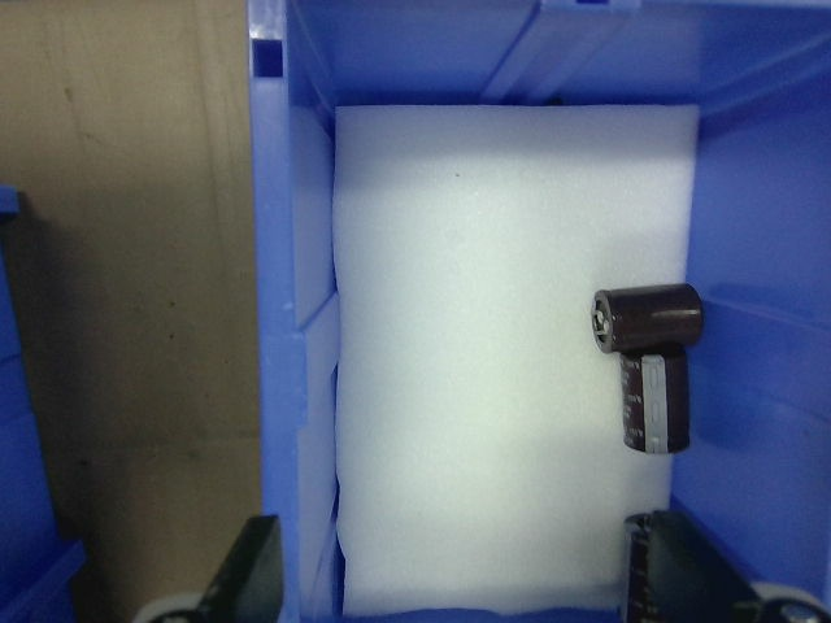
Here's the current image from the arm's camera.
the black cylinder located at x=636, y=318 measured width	0.03 meters
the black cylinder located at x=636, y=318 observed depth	0.26 meters
